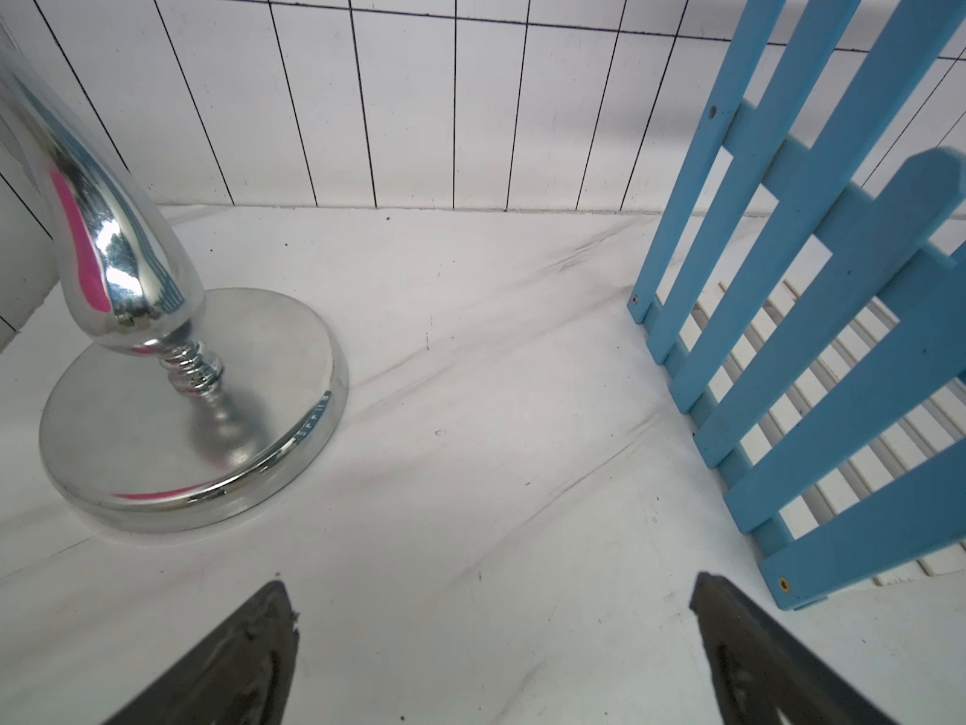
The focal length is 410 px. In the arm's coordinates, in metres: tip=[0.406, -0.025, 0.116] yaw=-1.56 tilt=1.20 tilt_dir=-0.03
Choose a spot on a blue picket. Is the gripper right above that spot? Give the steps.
Blue picket: pixel (951, 321)
Spot straight below the gripper: (459, 663)
Gap right in the picture ~ 0.140 m
Gap up in the picture ~ 0.064 m
Picture right, in the arm's axes = (cos(yaw), sin(yaw)) = (cos(-1.56), sin(-1.56)) = (0.011, -1.000)
Picture up, in the arm's axes = (-sin(yaw), cos(yaw)) = (1.000, 0.011)
Move = gap right * picture right + gap up * picture up = 0.140 * (0.011, -1.000) + 0.064 * (1.000, 0.011) = (0.066, -0.139) m
Target = tip + move = (0.406, -0.025) + (0.066, -0.139) = (0.472, -0.164) m
Distance to move = sqrt(0.066**2 + (-0.139)**2) = 0.154 m
Lined up (within 0.02 m)? 0.154 >= 0.02, so no
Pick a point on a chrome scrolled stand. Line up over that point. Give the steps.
Chrome scrolled stand: pixel (170, 451)
Spot straight below the gripper: (459, 663)
Gap right in the picture ~ -0.142 m
Gap up in the picture ~ 0.076 m
Picture right, in the arm's axes = (cos(yaw), sin(yaw)) = (cos(-1.56), sin(-1.56)) = (0.011, -1.000)
Picture up, in the arm's axes = (-sin(yaw), cos(yaw)) = (1.000, 0.011)
Move = gap right * picture right + gap up * picture up = -0.142 * (0.011, -1.000) + 0.076 * (1.000, 0.011) = (0.074, 0.143) m
Target = tip + move = (0.406, -0.025) + (0.074, 0.143) = (0.480, 0.118) m
Distance to move = sqrt(0.074**2 + 0.143**2) = 0.161 m
Lined up already (within 0.02 m)? 0.161 >= 0.02, so no
